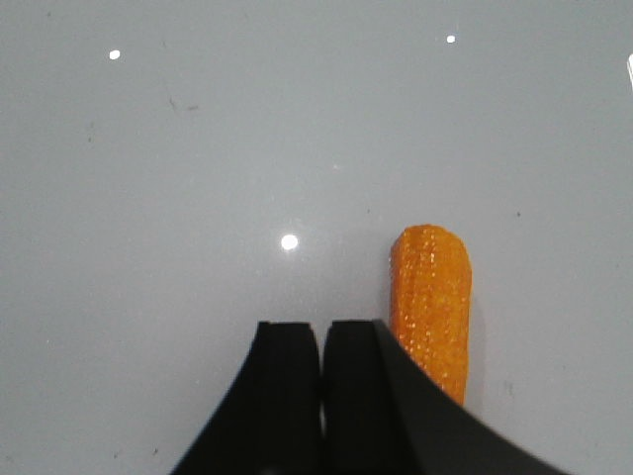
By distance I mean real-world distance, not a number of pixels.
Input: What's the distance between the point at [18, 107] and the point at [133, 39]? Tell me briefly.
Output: Roughly 126 millimeters.
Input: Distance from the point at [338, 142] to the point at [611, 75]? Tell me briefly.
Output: Close to 220 millimeters.
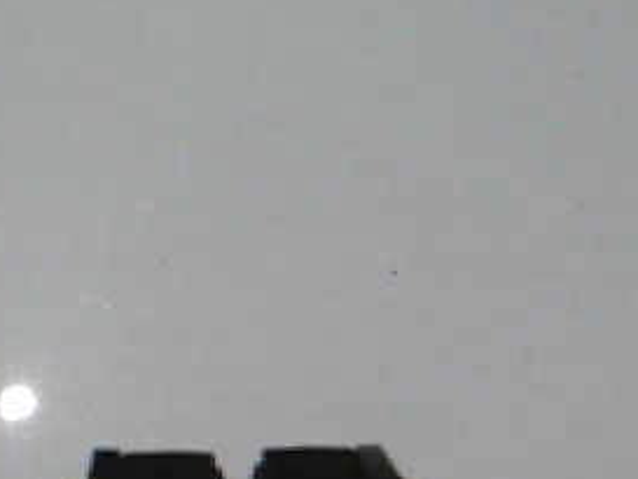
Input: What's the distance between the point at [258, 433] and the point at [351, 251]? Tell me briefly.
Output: Roughly 98 millimeters.
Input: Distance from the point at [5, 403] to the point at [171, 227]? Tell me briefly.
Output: Close to 108 millimeters.
